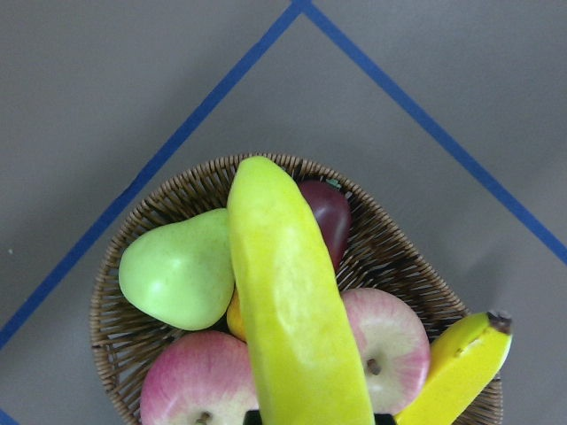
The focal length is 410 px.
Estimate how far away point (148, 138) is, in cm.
31.7
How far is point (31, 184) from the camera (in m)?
0.32
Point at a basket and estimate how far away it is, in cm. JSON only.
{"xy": [381, 258], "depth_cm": 30.2}
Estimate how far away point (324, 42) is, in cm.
31.6
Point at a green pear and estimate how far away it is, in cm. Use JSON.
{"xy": [175, 276], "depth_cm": 24.8}
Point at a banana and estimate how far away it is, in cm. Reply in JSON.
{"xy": [469, 353], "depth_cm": 25.0}
